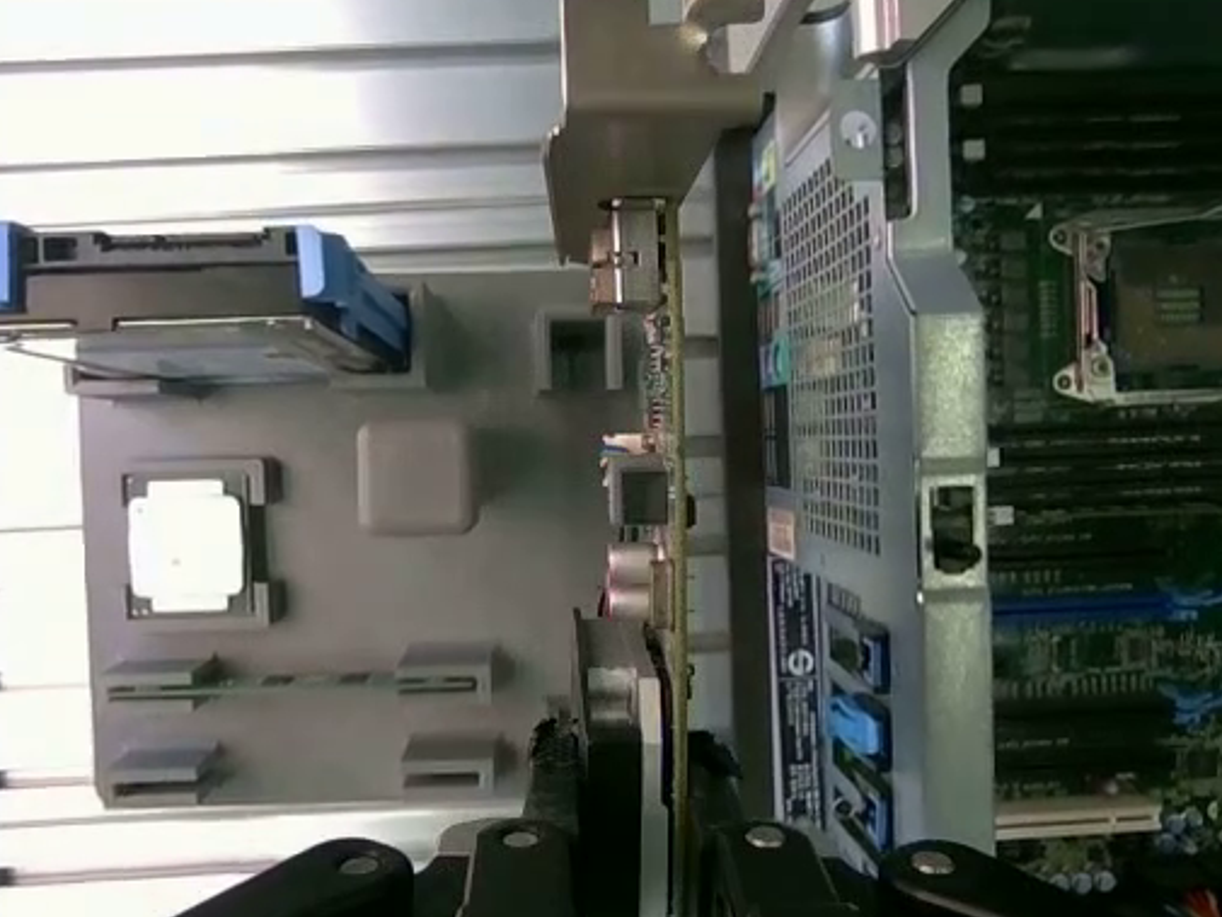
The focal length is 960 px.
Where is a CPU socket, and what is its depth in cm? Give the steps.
Pixel: (1182, 296)
Opposite edges: (1170, 213), (1176, 402)
Size in the image = √((1176 - 1170)² + (402 - 213)²) = 189 px
True size ≈ 7.3 cm
Distance = focal length · true size / size in the image = 960 · 7.3 / 189 = 37.1 cm
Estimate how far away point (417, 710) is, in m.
0.377
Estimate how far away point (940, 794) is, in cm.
22.0
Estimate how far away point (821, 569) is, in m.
0.298
